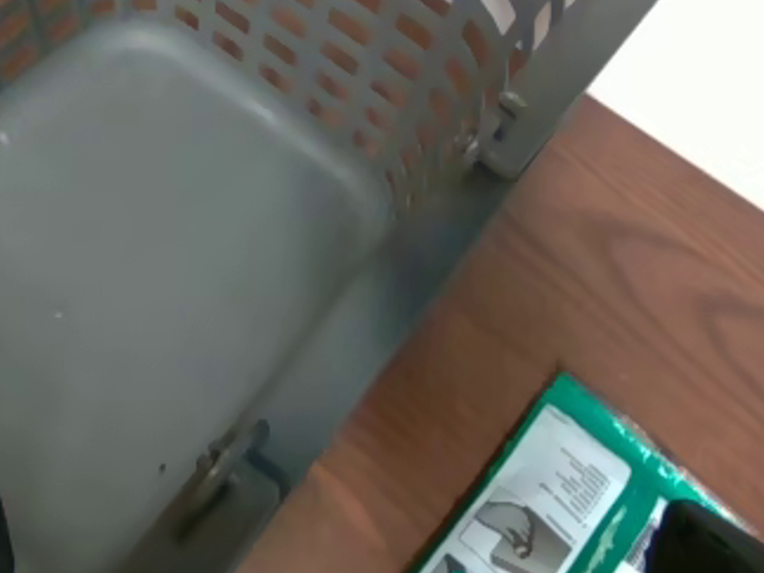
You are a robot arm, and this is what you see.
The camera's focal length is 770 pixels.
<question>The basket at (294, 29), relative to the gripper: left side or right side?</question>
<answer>left</answer>
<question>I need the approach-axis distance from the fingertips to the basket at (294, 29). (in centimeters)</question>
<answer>34.6</answer>
